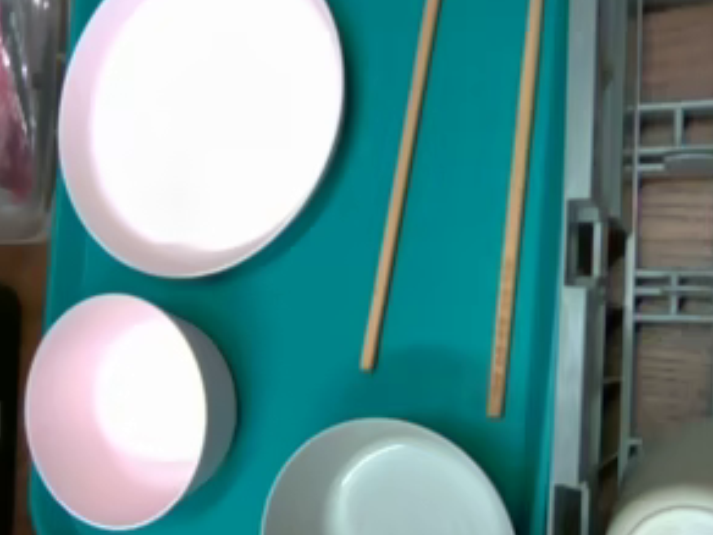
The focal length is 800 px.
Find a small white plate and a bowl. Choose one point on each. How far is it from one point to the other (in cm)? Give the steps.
Small white plate: pixel (203, 74), depth ~ 44.2 cm
Bowl: pixel (133, 404), depth ~ 45.1 cm
Offset across the image ~ 19.0 cm
Depth offset = 45.1 - 44.2 = 0.9 cm
Straight-line distance = sqrt(offset across the image**2 + depth offset**2) = sqrt(19.0**2 + 0.9**2) = 19.0 cm
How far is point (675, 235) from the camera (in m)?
0.340
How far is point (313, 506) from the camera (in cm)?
38.1
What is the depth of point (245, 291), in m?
0.430
